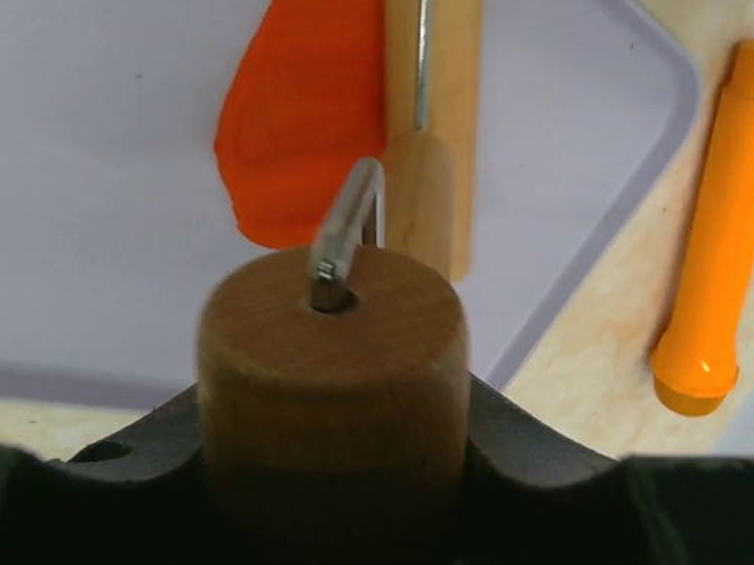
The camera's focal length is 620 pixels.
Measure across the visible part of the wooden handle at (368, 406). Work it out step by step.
Physical size ≈ 3.4 cm
Opposite edges: (201, 413), (468, 403)
Size in the image = √((468 - 201)² + (413 - 403)²) = 267 px
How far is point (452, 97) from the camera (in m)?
0.202
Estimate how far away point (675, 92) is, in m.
0.283
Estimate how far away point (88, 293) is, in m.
0.211
